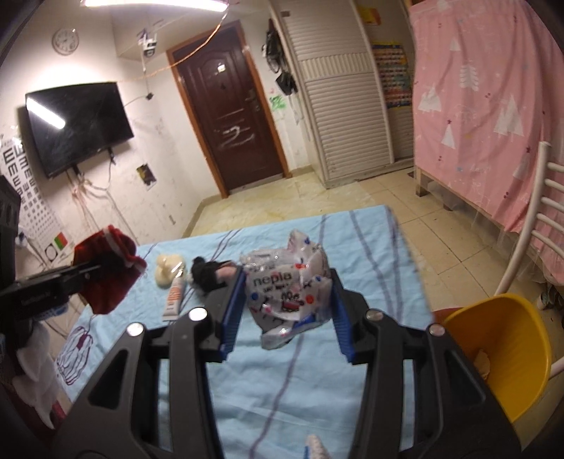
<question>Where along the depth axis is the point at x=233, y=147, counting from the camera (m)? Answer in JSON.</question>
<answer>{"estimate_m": 2.42}</answer>
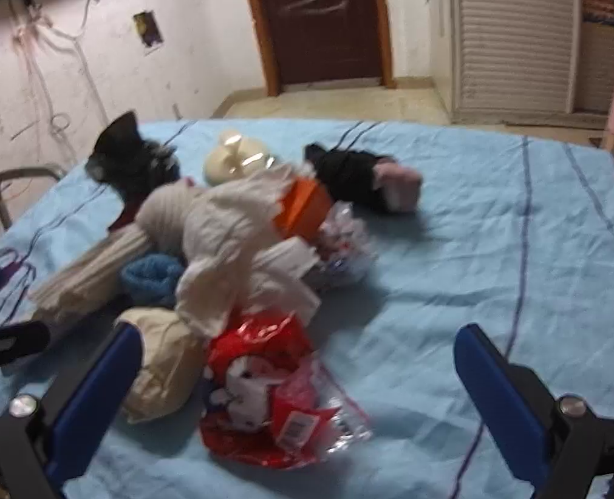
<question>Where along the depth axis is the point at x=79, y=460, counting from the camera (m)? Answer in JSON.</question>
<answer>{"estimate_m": 0.06}</answer>
